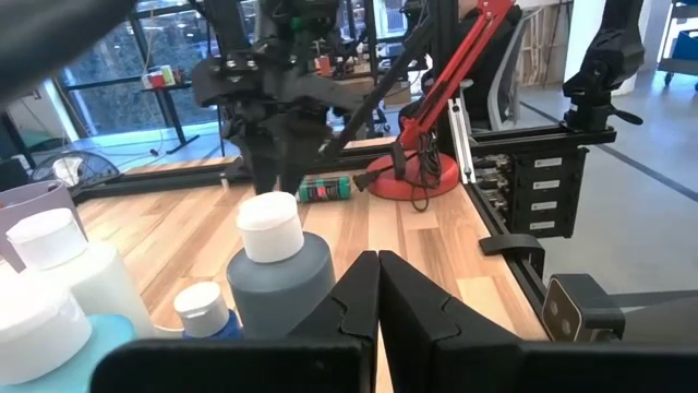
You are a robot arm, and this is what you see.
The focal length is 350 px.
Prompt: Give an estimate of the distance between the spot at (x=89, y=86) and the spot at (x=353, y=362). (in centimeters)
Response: 593.3 centimeters

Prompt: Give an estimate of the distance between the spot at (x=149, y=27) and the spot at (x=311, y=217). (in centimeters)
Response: 500.1 centimeters

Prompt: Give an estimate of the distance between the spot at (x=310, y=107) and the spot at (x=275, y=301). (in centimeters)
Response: 20.3 centimeters

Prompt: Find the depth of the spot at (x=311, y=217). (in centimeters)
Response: 50.9 centimeters

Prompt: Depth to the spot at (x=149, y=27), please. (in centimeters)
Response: 431.6 centimeters

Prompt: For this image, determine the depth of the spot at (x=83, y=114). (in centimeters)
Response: 473.7 centimeters

